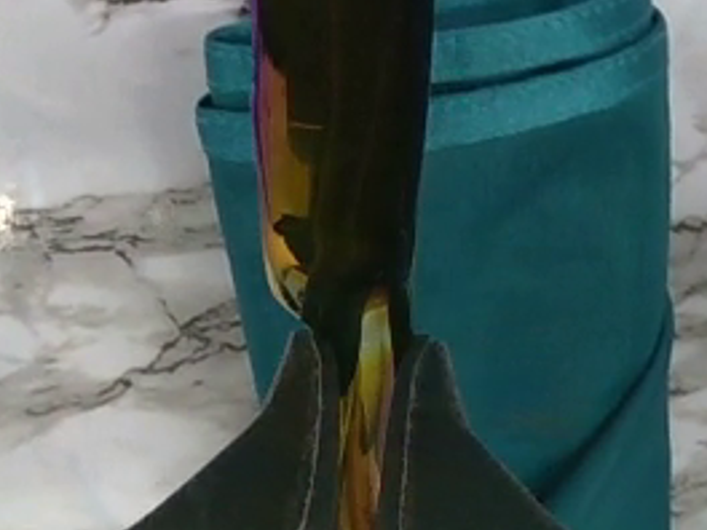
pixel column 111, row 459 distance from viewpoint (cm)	22.5
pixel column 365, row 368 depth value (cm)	12.9
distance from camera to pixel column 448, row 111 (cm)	17.1
